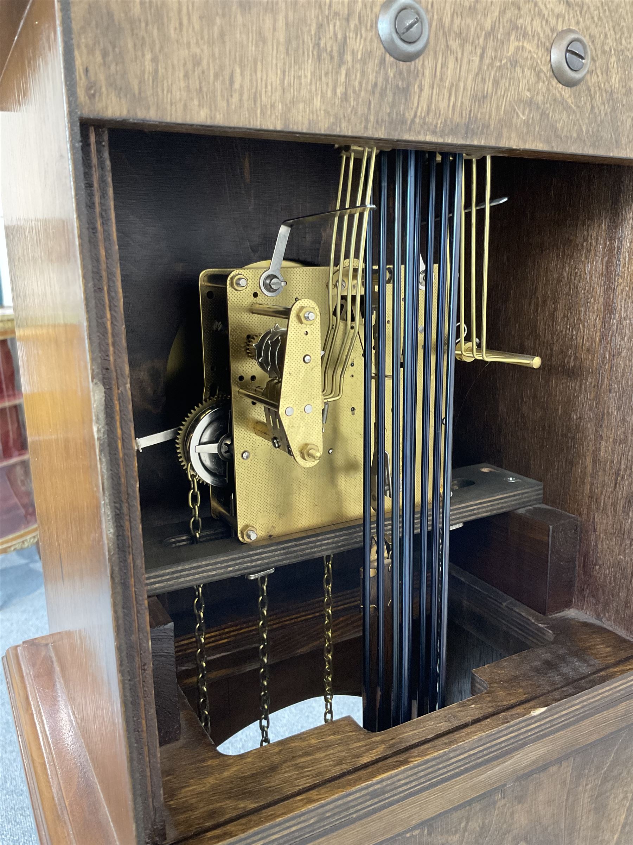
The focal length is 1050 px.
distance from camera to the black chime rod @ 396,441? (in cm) Its depth is about 65.1 cm.
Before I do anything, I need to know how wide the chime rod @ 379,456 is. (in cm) It's about 0.6 cm across.
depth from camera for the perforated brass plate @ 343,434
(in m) About 0.710 m.
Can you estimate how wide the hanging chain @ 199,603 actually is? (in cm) Around 0.5 cm, I'd say.
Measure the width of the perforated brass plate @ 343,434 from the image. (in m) My estimate is 0.130 m.
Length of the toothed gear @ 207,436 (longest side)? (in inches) Looks like 2.1 in.
